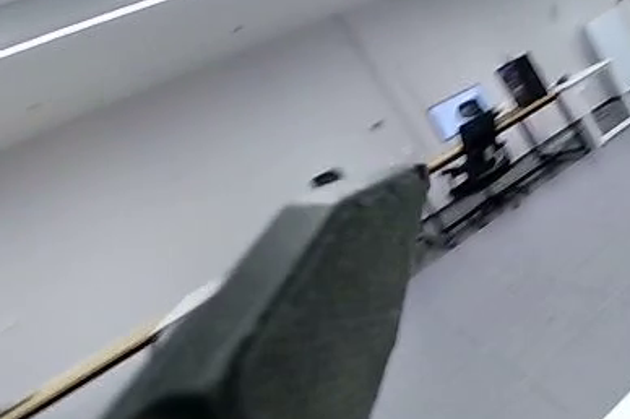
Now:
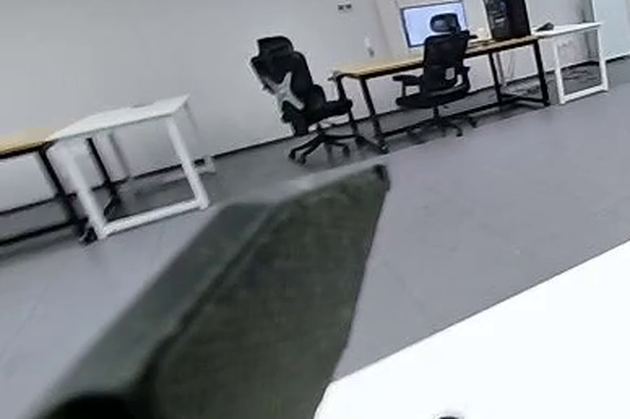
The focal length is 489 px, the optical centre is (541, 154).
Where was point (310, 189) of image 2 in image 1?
on the gripper
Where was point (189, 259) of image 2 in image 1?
on the gripper
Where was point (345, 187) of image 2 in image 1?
on the gripper
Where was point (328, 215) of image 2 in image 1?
on the gripper
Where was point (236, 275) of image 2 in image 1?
on the gripper
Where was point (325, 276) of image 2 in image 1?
on the gripper
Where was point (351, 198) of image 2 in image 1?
on the gripper
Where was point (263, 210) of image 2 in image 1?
on the gripper
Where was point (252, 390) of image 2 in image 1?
on the gripper
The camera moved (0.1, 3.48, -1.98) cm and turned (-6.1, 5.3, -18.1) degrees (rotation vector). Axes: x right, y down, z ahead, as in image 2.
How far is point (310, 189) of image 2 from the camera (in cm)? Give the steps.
In image 1: it moves with the camera, so can't triangulate
Estimated depth ≈ 7.3 cm
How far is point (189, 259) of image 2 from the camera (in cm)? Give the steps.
In image 1: it moves with the camera, so can't triangulate
Estimated depth ≈ 5.8 cm
